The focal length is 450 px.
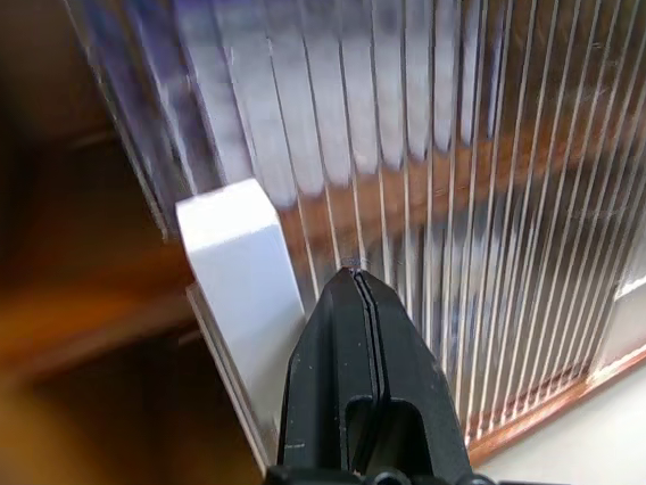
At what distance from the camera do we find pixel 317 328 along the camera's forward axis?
0.086 m

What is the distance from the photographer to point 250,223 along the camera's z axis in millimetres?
84

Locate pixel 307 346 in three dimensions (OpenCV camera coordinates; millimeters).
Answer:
(-3, 19, 80)

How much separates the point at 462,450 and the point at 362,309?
31mm

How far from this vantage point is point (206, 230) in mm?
83

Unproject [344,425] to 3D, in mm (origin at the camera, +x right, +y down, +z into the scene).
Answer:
(3, 27, 65)

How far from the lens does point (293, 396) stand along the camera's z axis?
0.070 meters

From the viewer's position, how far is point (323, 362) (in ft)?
0.249

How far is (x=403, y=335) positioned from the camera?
79 millimetres

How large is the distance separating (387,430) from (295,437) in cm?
1.5

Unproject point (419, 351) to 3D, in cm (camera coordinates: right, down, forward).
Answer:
(1.6, 1.9, 7.6)

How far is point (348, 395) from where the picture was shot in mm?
67

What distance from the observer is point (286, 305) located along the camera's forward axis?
0.289 ft

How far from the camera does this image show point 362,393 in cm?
6.8
